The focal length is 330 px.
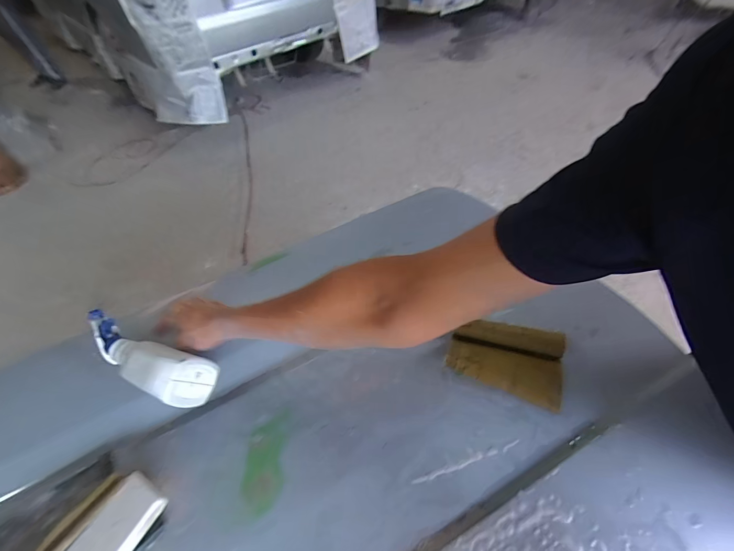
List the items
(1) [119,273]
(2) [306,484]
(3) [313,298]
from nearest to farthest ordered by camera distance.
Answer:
(3) [313,298] → (2) [306,484] → (1) [119,273]

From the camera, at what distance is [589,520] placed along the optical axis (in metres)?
0.338

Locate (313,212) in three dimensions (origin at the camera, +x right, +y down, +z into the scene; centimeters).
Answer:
(-30.4, -35.4, 186.7)

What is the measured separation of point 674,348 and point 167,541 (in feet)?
2.138

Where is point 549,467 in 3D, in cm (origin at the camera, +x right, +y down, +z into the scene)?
(20.3, 21.3, 36.6)

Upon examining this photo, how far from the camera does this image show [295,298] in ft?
1.136

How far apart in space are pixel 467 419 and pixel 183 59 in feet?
7.474

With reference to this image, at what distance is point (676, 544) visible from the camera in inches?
12.98

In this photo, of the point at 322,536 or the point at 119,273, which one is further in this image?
the point at 119,273

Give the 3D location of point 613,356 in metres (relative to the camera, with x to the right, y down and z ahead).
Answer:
(0.331, 0.109, 0.444)

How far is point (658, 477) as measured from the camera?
35.8 cm

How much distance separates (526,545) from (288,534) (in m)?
0.242

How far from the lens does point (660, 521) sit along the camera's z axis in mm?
338

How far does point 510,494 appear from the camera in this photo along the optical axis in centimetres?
35.6

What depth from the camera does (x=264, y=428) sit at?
425mm

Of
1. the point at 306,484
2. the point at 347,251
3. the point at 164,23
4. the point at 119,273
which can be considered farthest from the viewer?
the point at 164,23

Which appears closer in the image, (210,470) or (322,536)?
(322,536)

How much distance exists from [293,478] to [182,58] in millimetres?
2236

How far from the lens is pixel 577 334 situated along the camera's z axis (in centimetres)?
46.5

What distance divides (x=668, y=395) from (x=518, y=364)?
7.06 inches

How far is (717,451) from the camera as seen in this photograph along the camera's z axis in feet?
1.215

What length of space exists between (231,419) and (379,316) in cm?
28.9

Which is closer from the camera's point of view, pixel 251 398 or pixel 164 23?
pixel 251 398
